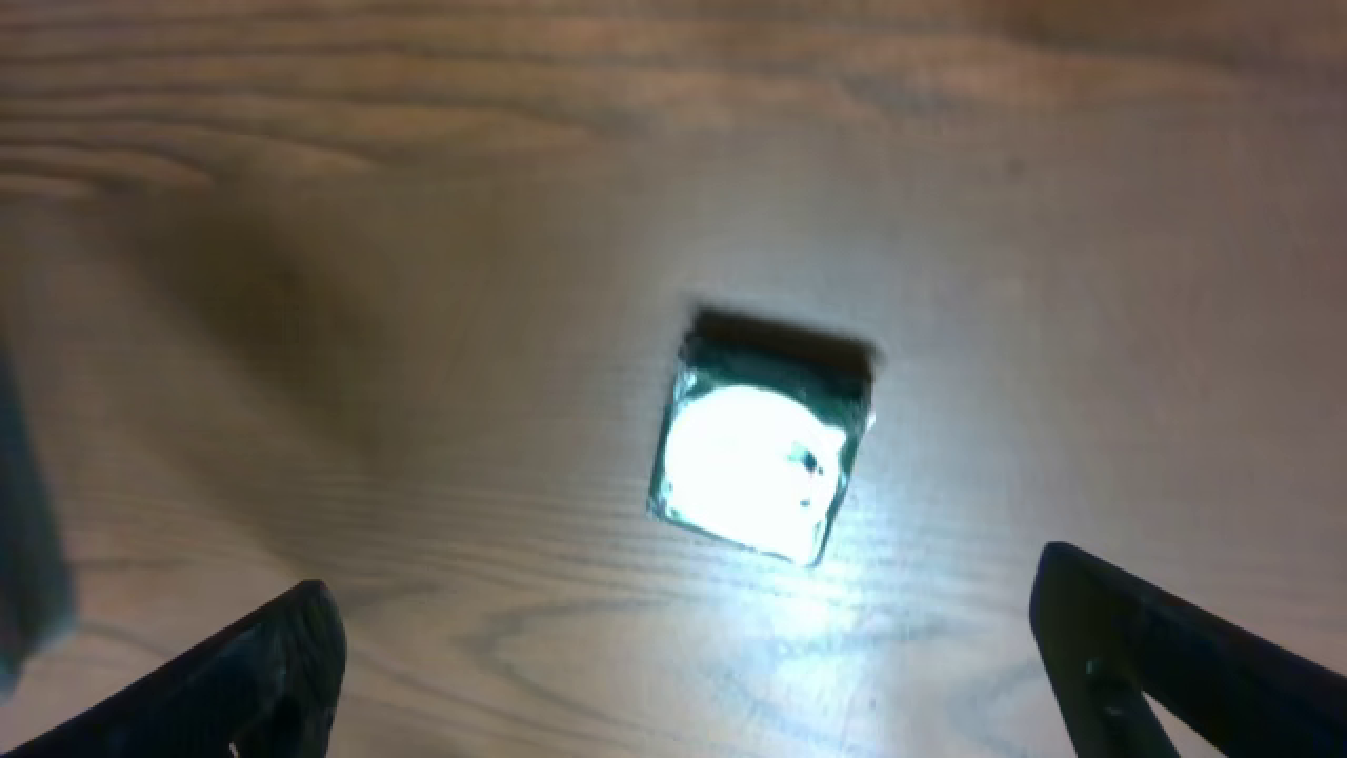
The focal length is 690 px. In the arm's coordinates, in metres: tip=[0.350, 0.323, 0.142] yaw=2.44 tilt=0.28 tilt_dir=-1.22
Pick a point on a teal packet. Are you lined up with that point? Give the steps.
Teal packet: pixel (769, 401)
Going straight down, the gripper lands at: (770, 372)
Gap right in the image ≈ 0.000 m
Gap up in the image ≈ -0.009 m
Image right, in the arm's axes = (cos(yaw), sin(yaw)) = (cos(2.44), sin(2.44)) = (-0.764, 0.645)
Image up, in the arm's axes = (-sin(yaw), cos(yaw)) = (-0.645, -0.764)
Move = gap right × image right + gap up × image up = 0.000 × (-0.764, 0.645) + (-0.009) × (-0.645, -0.764) = (0.006, 0.007) m
Goal = tip + move = (0.350, 0.323) + (0.006, 0.007) = (0.356, 0.330) m
Distance to move = √(0.006² + 0.007²) = 0.009 m
Lined up (within 0.02 m)? 0.009 < 0.02, so yes
